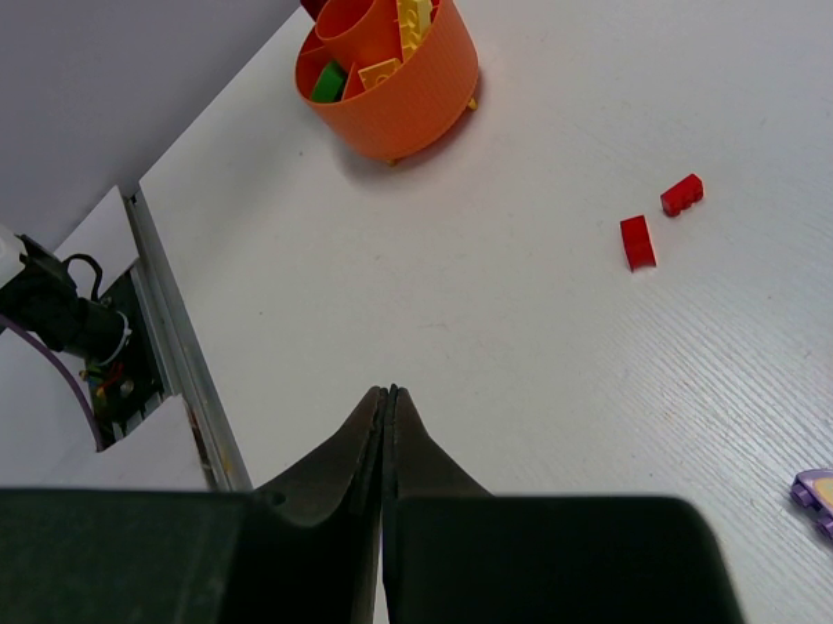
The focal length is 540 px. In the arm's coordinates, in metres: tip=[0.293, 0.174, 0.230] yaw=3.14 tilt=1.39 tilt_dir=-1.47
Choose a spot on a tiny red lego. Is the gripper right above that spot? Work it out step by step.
Tiny red lego: at (685, 192)
Spot straight below the gripper: (574, 515)
Gap right in the image ≈ 0.101 m
Gap up in the image ≈ 0.188 m
Image right, in the arm's axes = (cos(yaw), sin(yaw)) = (cos(3.14), sin(3.14)) = (-1.000, 0.002)
Image up, in the arm's axes = (-sin(yaw), cos(yaw)) = (-0.002, -1.000)
Move = gap right × image right + gap up × image up = 0.101 × (-1.000, 0.002) + 0.188 × (-0.002, -1.000) = (-0.101, -0.188) m
Target = tip + move = (0.293, 0.174) + (-0.101, -0.188) = (0.192, -0.014) m
Distance to move = √((-0.101)² + (-0.188)²) = 0.213 m
Lined up (within 0.02 m)? 0.213 ≥ 0.02, so no
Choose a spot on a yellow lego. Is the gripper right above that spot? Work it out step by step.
Yellow lego: at (379, 72)
Spot straight below the gripper: (574, 515)
Gap right in the image ≈ -0.090 m
Gap up in the image ≈ 0.336 m
Image right, in the arm's axes = (cos(yaw), sin(yaw)) = (cos(3.14), sin(3.14)) = (-1.000, 0.002)
Image up, in the arm's axes = (-sin(yaw), cos(yaw)) = (-0.002, -1.000)
Move = gap right × image right + gap up × image up = -0.090 × (-1.000, 0.002) + 0.336 × (-0.002, -1.000) = (0.089, -0.336) m
Target = tip + move = (0.293, 0.174) + (0.089, -0.336) = (0.382, -0.162) m
Distance to move = √(0.089² + (-0.336)²) = 0.348 m
Lined up (within 0.02 m)? 0.348 ≥ 0.02, so no
